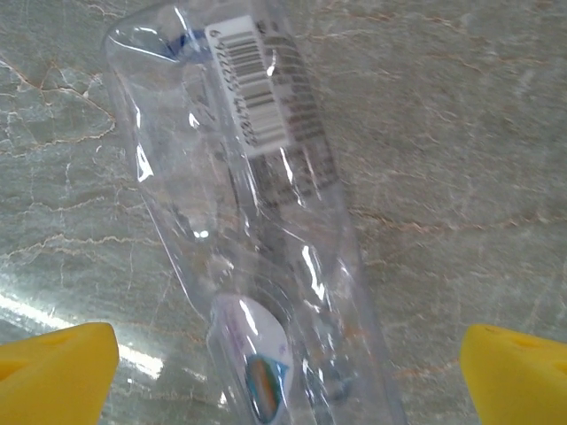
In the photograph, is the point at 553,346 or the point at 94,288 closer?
the point at 553,346

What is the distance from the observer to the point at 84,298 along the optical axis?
0.469 ft

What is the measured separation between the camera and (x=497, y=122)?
13.3 centimetres

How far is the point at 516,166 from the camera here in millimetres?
136

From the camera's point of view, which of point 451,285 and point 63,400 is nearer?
point 63,400

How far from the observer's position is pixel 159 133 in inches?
3.53

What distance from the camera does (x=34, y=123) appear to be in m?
0.131

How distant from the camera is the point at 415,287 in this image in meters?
0.143

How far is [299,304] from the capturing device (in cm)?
14.4

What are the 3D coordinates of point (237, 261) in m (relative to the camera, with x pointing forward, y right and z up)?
(0.141, -0.020, -0.021)

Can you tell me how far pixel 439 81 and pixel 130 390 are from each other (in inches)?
7.12

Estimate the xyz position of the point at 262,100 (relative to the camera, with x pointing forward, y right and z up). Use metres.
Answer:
(0.080, -0.006, 0.025)

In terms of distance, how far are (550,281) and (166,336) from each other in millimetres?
163

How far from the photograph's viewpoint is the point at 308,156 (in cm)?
8.6

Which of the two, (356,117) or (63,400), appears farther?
(356,117)

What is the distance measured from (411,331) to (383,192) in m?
0.061

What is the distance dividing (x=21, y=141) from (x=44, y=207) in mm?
27

